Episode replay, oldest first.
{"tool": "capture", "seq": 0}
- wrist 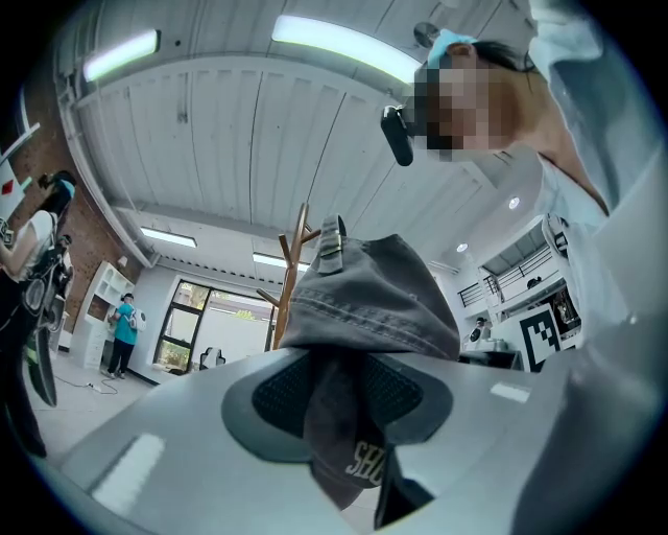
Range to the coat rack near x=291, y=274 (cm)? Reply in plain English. 41.3 cm.
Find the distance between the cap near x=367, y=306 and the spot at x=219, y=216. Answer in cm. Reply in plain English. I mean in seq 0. Roughly 267.4 cm.
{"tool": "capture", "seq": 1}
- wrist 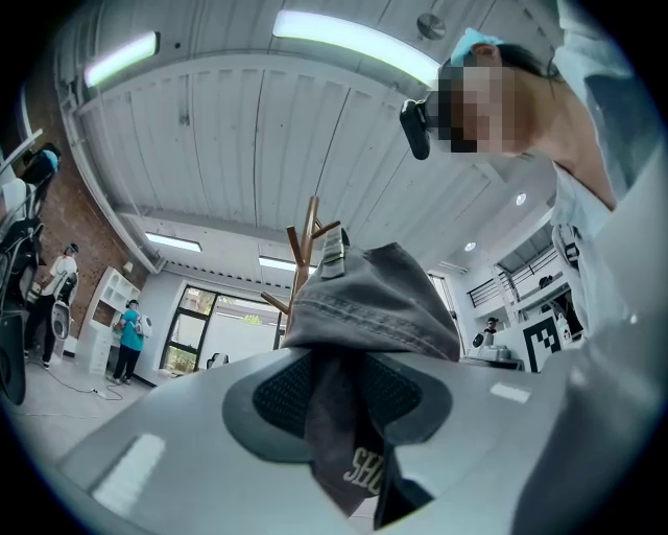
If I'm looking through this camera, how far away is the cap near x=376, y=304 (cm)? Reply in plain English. 10.8 cm, roughly.
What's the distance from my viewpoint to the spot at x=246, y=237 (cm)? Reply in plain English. 206.3 cm.
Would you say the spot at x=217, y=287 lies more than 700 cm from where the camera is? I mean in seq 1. Nope.
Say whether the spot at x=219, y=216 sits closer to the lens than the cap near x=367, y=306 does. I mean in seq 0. Nope.
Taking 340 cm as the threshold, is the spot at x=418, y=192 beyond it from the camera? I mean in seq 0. Nope.
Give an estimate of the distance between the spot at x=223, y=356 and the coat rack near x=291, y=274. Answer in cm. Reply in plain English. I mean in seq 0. I get 391.0 cm.
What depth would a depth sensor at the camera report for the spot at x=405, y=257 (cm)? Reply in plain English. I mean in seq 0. Estimated at 12.4 cm.
